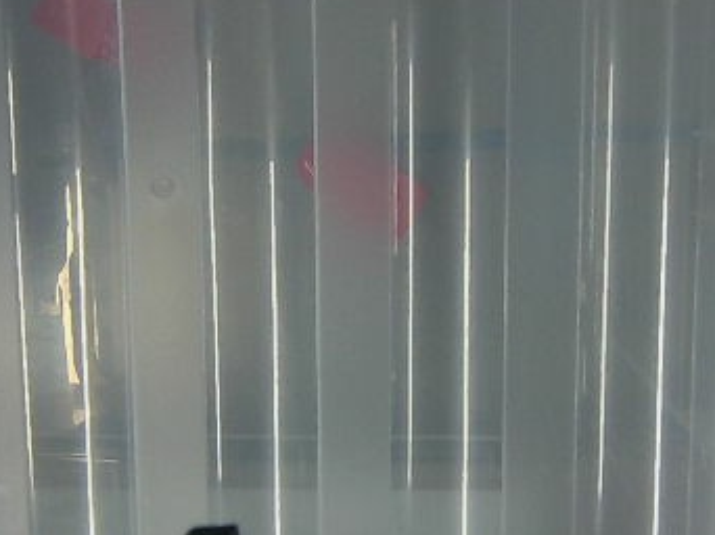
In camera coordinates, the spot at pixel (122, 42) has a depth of 33 cm.
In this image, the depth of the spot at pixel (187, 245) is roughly 35 cm.
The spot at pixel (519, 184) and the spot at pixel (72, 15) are 16 cm apart.
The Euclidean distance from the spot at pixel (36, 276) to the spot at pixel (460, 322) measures 15 cm.
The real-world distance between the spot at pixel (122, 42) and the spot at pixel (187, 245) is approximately 7 cm.
